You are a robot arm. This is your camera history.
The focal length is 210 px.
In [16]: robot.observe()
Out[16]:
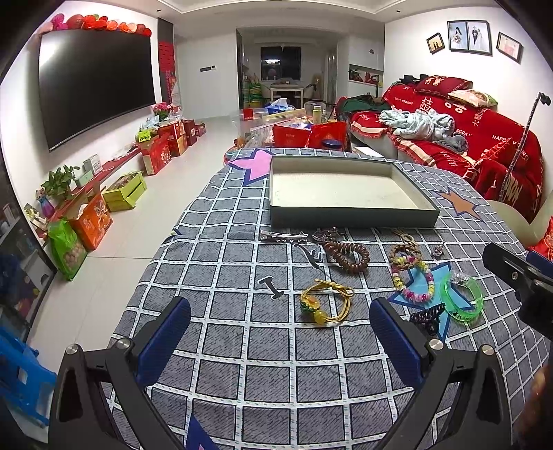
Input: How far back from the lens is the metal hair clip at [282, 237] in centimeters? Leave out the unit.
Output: 28.4
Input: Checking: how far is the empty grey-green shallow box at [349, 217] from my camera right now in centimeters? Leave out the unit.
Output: 29.5
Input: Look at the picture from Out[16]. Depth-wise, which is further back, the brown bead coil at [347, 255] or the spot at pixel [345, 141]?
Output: spot at pixel [345, 141]
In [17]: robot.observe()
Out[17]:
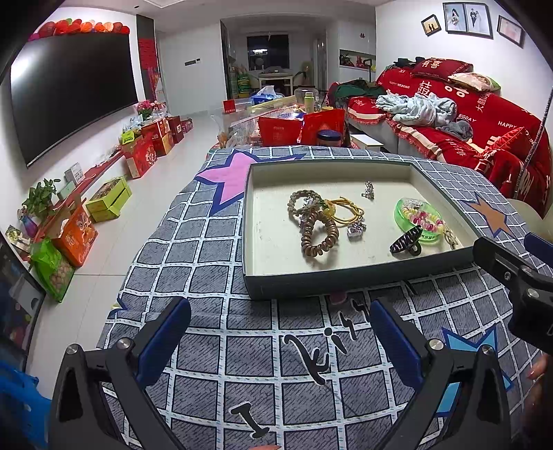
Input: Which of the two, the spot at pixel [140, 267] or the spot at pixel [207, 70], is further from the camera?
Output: spot at pixel [207, 70]
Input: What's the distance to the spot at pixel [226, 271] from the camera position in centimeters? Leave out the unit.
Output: 21.0
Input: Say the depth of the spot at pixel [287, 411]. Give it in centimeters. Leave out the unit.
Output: 11.4
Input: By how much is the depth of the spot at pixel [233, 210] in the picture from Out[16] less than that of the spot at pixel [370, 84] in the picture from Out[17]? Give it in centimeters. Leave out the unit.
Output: 187.6
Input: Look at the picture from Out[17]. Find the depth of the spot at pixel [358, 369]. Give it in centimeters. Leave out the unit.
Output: 13.3
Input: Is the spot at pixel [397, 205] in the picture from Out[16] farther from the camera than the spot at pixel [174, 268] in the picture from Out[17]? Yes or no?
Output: yes
